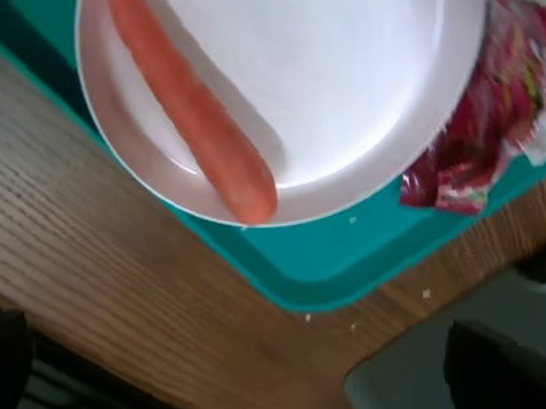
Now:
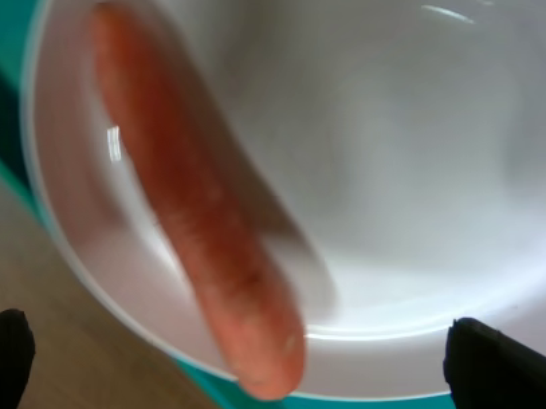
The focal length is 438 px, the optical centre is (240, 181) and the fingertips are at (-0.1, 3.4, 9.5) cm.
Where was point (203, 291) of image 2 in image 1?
[202, 146]
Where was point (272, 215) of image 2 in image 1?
[238, 104]
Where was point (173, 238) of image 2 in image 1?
[177, 114]
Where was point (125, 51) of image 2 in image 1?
out of view
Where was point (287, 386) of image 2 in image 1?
[268, 208]
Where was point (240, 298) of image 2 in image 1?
[226, 144]
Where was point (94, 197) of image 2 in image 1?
[115, 108]
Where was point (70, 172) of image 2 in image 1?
[99, 87]
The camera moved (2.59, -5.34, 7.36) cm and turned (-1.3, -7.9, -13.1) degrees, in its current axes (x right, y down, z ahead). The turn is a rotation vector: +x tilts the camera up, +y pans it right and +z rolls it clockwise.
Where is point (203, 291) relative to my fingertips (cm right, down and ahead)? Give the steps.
Match in image 1: (202, 146)
Lens distortion: small
Corrected for the turn = (202, 146) rotated by (1.3, 7.9, 13.1) degrees = (272, 135)
Disparity in y = 135 − 291 = -156 px
Pixels from centre = 135 − 181 = -46 px
Depth = (focal length × move down − pixels from centre × move ahead) ÷ disparity = (438 × (-5.34) − (-46) × 7.36) ÷ (-156) = (-2338.92 − (-338.56)) ÷ (-156) = -2000.36 ÷ (-156) = 12.8 cm
Right of the camera = (x − centre x) × depth ÷ focal length = (203 − 240) × 12.8 ÷ 438 = -1.1 cm
Down from the camera = (y − centre y) × depth ÷ focal length = (291 − 181) × 12.8 ÷ 438 = 3.2 cm
Offset = (right, down, depth) − fingertips = (-1.1, 3.2, 12.8) − (-0.1, 3.4, 9.5) = (-1.0, -0.2, 3.3) cm
Between the fingers? no
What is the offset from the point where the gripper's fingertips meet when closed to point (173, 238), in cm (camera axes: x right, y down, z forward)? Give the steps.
Match in image 1: (177, 114)
Lens distortion: small
Corrected for the turn = (177, 114) rotated by (1.3, 7.9, 13.1) degrees = (255, 99)
Disparity in y = 99 − 238 = -139 px
Pixels from centre = 99 − 181 = -82 px
Depth = (focal length × move down − pixels from centre × move ahead) ÷ disparity = (438 × (-5.34) − (-82) × 7.36) ÷ (-139) = (-2338.92 − (-603.52)) ÷ (-139) = -1735.4 ÷ (-139) = 12.5 cm
Right of the camera = (x − centre x) × depth ÷ focal length = (173 − 240) × 12.5 ÷ 438 = -1.9 cm
Down from the camera = (y − centre y) × depth ÷ focal length = (238 − 181) × 12.5 ÷ 438 = 1.6 cm
Offset = (right, down, depth) − fingertips = (-1.9, 1.6, 12.5) − (-0.1, 3.4, 9.5) = (-1.8, -1.8, 3.0) cm
Between the fingers? no
